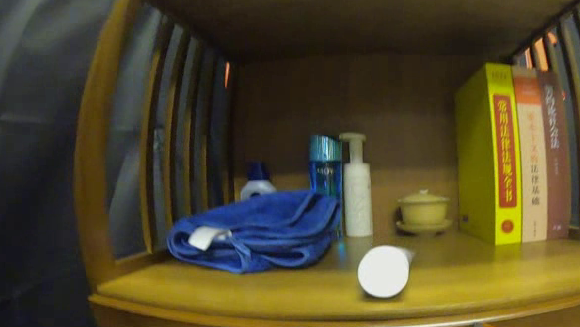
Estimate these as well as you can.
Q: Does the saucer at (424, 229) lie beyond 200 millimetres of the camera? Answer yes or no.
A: yes
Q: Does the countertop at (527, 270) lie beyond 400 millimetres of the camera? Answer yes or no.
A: no
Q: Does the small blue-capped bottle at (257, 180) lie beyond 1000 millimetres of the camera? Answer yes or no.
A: no
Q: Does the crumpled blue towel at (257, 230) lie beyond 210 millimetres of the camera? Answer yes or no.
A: yes
